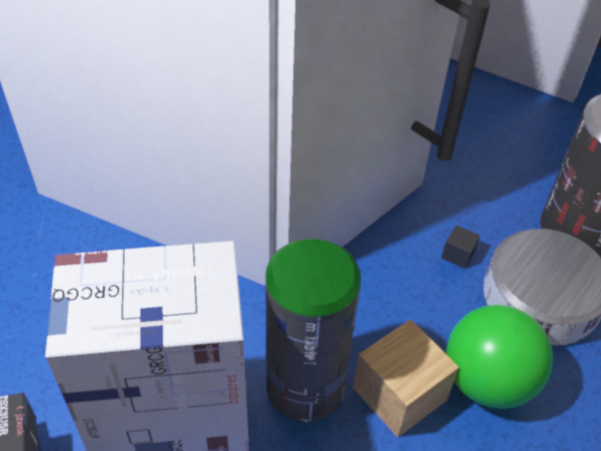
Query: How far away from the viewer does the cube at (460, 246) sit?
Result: about 58.6 cm
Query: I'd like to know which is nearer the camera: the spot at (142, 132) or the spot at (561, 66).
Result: the spot at (142, 132)
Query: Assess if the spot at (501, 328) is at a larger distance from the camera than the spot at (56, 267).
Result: yep
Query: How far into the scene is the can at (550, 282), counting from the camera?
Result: about 54.9 cm
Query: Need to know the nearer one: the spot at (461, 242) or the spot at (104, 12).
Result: the spot at (104, 12)
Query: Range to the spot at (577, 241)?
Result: about 57.4 cm
